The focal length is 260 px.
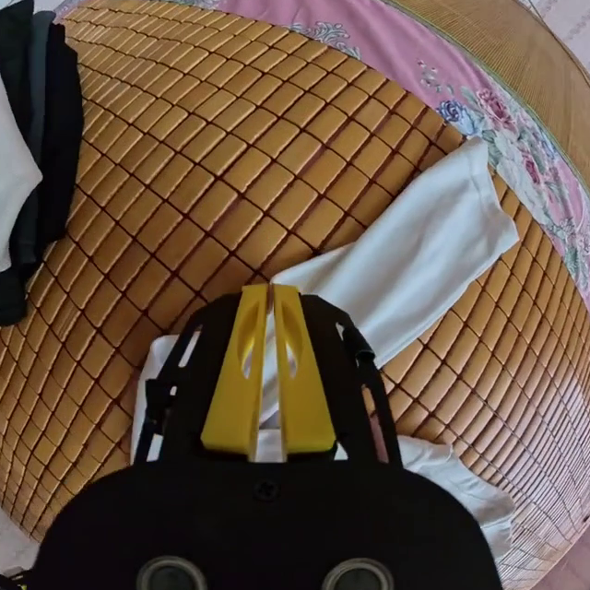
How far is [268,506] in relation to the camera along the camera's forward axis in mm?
42

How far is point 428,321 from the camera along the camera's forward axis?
0.210 m

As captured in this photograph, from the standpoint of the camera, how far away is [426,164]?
230mm

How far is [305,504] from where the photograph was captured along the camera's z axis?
0.043m
